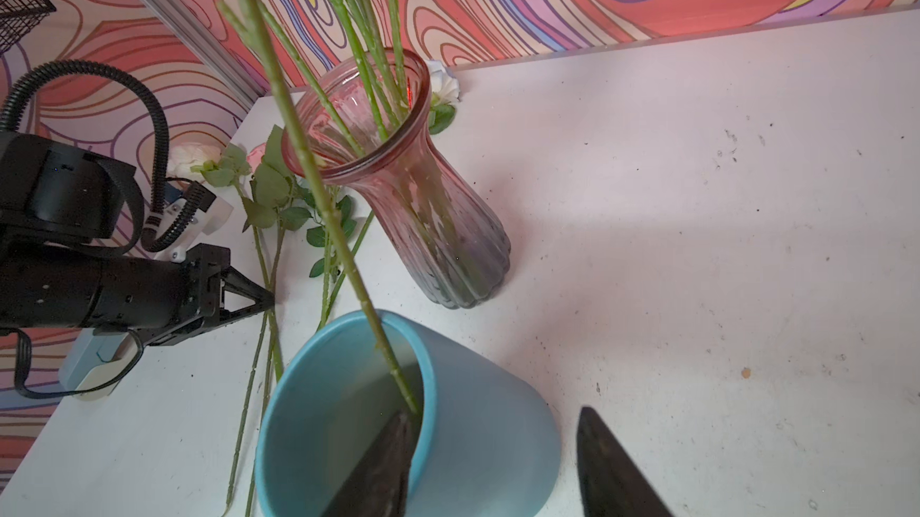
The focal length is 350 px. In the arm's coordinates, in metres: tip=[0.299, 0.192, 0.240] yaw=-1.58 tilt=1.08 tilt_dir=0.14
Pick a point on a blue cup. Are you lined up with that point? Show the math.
Blue cup: at (483, 471)
Where the gripper would land, going straight down: (570, 466)
Gap right in the picture ≈ -0.021 m
Gap up in the picture ≈ -0.007 m
Picture right, in the arm's axes = (cos(yaw), sin(yaw)) = (cos(-1.58), sin(-1.58)) = (-0.009, -1.000)
Picture up, in the arm's axes = (-sin(yaw), cos(yaw)) = (1.000, -0.009)
Move = gap right × picture right + gap up × picture up = -0.021 × (-0.009, -1.000) + (-0.007) × (1.000, -0.009) = (-0.007, 0.021) m
New position = tip + move = (0.299, 0.192) + (-0.007, 0.021) = (0.292, 0.213) m
Distance to move = √((-0.007)² + 0.021²) = 0.022 m
Lined up (within 0.02 m)? 0.022 ≥ 0.02, so no
